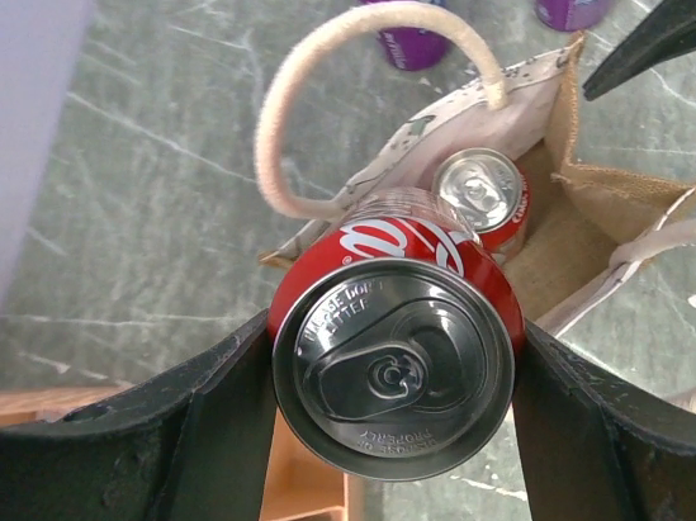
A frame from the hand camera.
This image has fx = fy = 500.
Set the gripper width for the Coca-Cola can located at (396, 323): how wide is it, in centimetres?
Answer: 6.2 centimetres
As seen in the photo, which lies farther from the camera: the canvas bag located at (592, 200) or the Coca-Cola can located at (396, 323)?
Answer: the canvas bag
